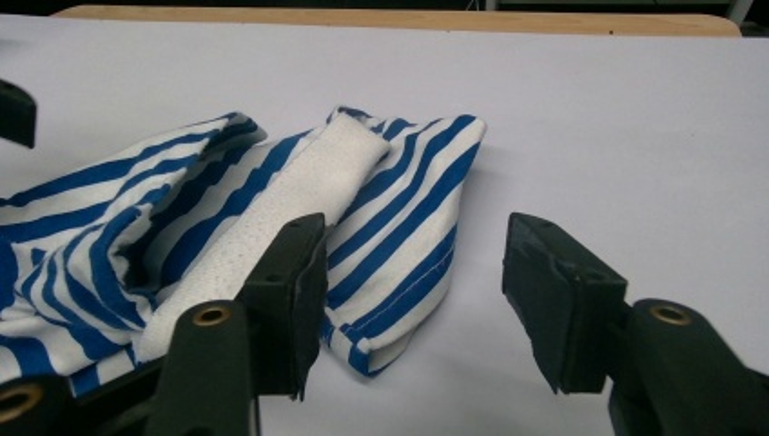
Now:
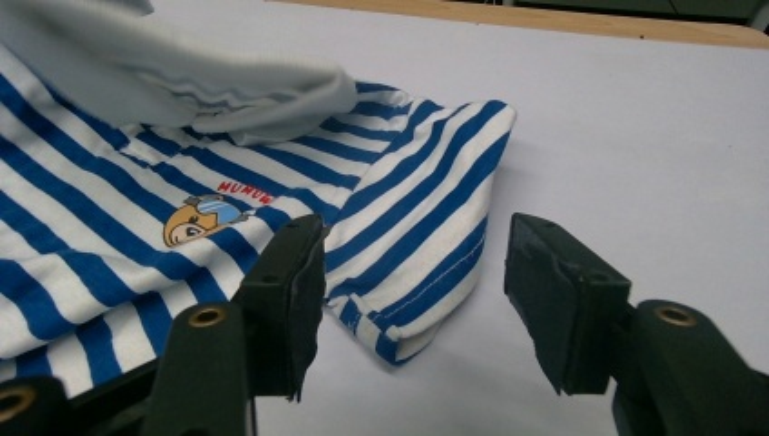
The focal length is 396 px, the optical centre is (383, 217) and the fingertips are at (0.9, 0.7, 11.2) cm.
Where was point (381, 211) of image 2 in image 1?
[359, 226]
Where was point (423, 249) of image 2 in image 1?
[394, 259]
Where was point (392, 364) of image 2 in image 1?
[366, 375]
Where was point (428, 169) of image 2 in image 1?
[405, 182]
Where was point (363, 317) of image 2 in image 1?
[336, 330]
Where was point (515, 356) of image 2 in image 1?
[497, 360]
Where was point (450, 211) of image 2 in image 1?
[421, 220]
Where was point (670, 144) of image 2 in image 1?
[636, 137]
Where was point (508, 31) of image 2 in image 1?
[478, 37]
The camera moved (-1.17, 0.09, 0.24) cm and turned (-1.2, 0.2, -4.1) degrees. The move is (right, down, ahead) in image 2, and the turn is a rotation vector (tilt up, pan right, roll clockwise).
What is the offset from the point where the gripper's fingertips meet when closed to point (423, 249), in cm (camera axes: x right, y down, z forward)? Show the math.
In image 1: (394, 259)
Lens distortion: small
Corrected for the turn = (394, 259) rotated by (1.2, -0.2, 4.1) degrees = (390, 251)
Disparity in x = 390 - 423 = -33 px
Pixels from centre = 390 - 383 = 7 px
Depth = (focal length · move right - pixels from centre · move ahead) / disparity = (396 · (-1.17) - 7 · 0.24) / (-33) = (-463.32 - 1.68) / (-33) = -465 / (-33) = 14.1 cm
Right of the camera = (x - centre x) · depth / focal length = (423 - 383) · 14.1 / 396 = 1.4 cm
Down from the camera = (y - centre y) · depth / focal length = (249 - 217) · 14.1 / 396 = 1.1 cm
From the fingertips = (right, down, depth) - fingertips = (1.4, 1.1, 14.1) - (0.9, 0.7, 11.2) = (0.5, 0.4, 2.9) cm
Is that point where the fingertips would close? no
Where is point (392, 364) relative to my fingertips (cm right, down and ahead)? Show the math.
In image 1: (366, 375)
Lens distortion: small
Corrected for the turn = (366, 375) rotated by (1.2, -0.2, 4.1) degrees = (354, 364)
Disparity in x = 354 - 392 = -38 px
Pixels from centre = 354 - 383 = -29 px
Depth = (focal length · move right - pixels from centre · move ahead) / disparity = (396 · (-1.17) - (-29) · 0.24) / (-38) = (-463.32 - (-6.96)) / (-38) = -456.36 / (-38) = 12.0 cm
Right of the camera = (x - centre x) · depth / focal length = (392 - 383) · 12.0 / 396 = 0.3 cm
Down from the camera = (y - centre y) · depth / focal length = (364 - 217) · 12.0 / 396 = 4.5 cm
From the fingertips = (right, down, depth) - fingertips = (0.3, 4.5, 12.0) - (0.9, 0.7, 11.2) = (-0.6, 3.8, 0.8) cm
Is that point where the fingertips would close? no
